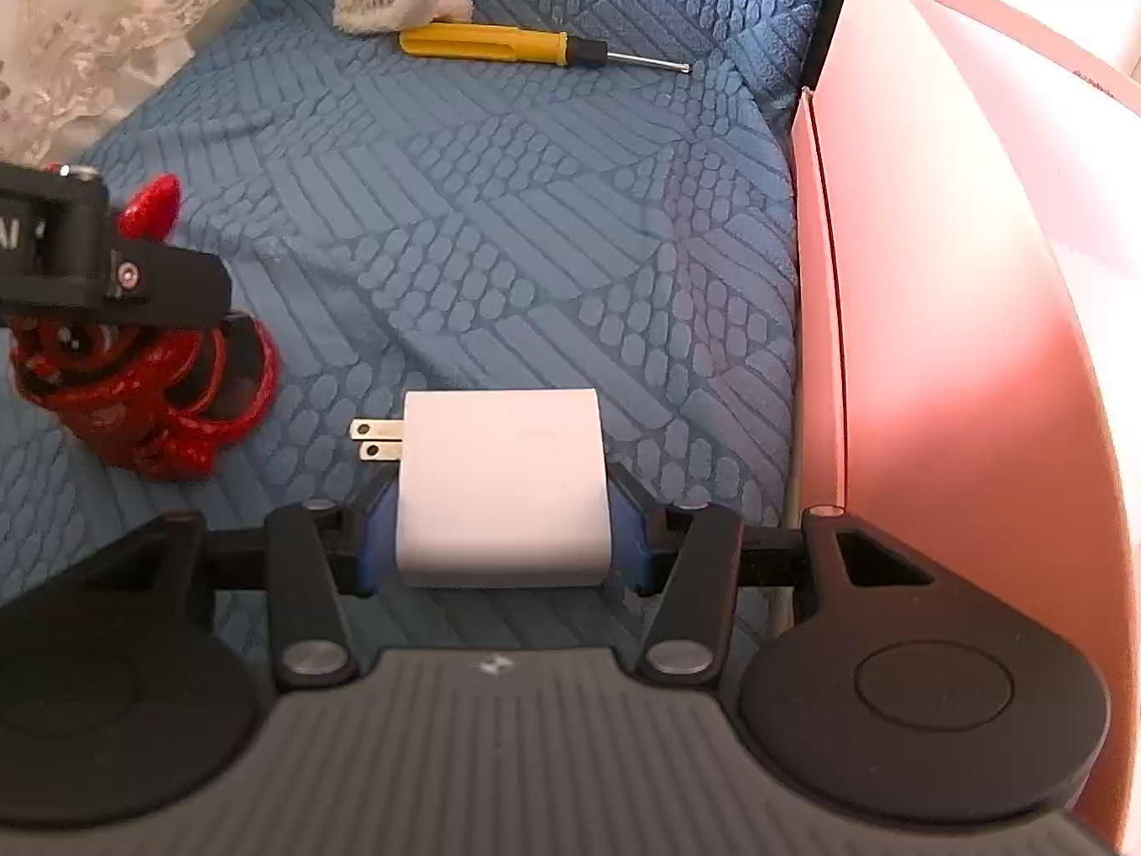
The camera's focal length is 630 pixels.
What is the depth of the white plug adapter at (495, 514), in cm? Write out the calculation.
Real size ≈ 4.1 cm
Edges: (494, 391), (496, 587)
Size in the image = √((496 − 494)² + (587 − 391)²) = 196 px
Depth = focal length × real size ÷ size in the image = 630 × 4.1 ÷ 196 = 13.2 cm
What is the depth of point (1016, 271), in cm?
9.1
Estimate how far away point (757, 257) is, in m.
0.230
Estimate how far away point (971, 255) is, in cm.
10.9
